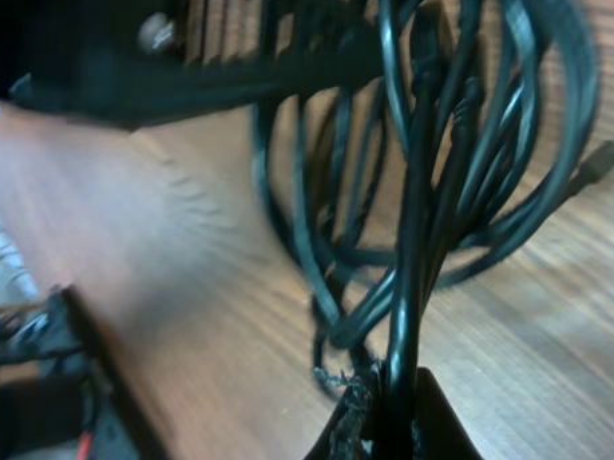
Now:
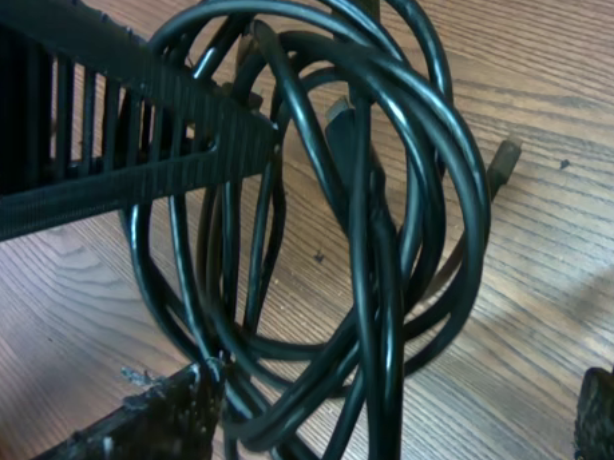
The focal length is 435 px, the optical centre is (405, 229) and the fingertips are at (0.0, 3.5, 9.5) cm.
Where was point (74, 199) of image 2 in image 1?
[227, 80]
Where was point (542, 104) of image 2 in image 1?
out of view
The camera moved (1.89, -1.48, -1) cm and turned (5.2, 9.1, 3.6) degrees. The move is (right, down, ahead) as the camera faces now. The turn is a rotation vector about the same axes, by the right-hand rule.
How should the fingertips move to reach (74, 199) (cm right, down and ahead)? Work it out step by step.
Match in image 1: (227, 80)
Lens distortion: small
With the camera's turn undone = (227, 80) rotated by (-5.2, -9.1, -3.6) degrees = (138, 127)
Shift in y = 127 - 199 = -72 px
Pixels from centre = 127 - 229 = -102 px
Depth = (focal length · move down - pixels from centre · move ahead) / shift = (435 · (-1.48) - (-102) · (-1)) / (-72) = (-643.8 - 102) / (-72) = -745.8 / (-72) = 10.4 cm
Right of the camera = (x - centre x) · depth / focal length = (74 - 405) · 10.4 / 435 = -7.9 cm
Down from the camera = (y - centre y) · depth / focal length = (199 - 229) · 10.4 / 435 = -0.7 cm
From the fingertips = (right, down, depth) - fingertips = (-7.9, -0.7, 10.4) - (0.0, 3.5, 9.5) = (-7.9, -4.2, 0.9) cm
Between the fingers? no
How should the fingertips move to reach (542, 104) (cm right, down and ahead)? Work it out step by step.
Match in image 1: out of view, so can't triangulate
Depth by eye ≈ 27.5 cm
Right of the camera = (x - centre x) · depth / focal length = (542 - 405) · 27.5 / 435 = 8.7 cm
Down from the camera = (y - centre y) · depth / focal length = (104 - 229) · 27.5 / 435 = -7.9 cm
From the fingertips = (right, down, depth) - fingertips = (8.7, -7.9, 27.5) - (0.0, 3.5, 9.5) = (8.7, -11.4, 18.0) cm
Between the fingers? no
